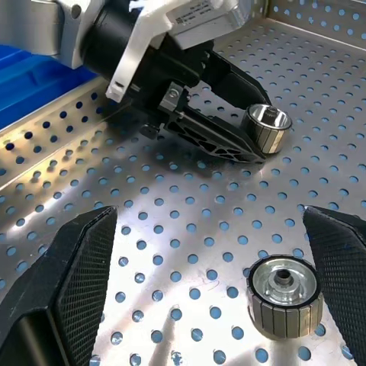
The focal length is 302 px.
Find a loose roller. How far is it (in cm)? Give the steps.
Pixel: (285, 304)
Edge pixels: (283, 255), (287, 338)
Apparent size = sqrt((287 - 283)**2 + (338 - 255)**2) = 83 px
True size ~ 4.0 cm
Depth = focal length * true size / apparent size = 302 * 4.0 / 83 = 14.6 cm
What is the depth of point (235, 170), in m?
0.219
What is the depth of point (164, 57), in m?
0.175
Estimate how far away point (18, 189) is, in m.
0.216
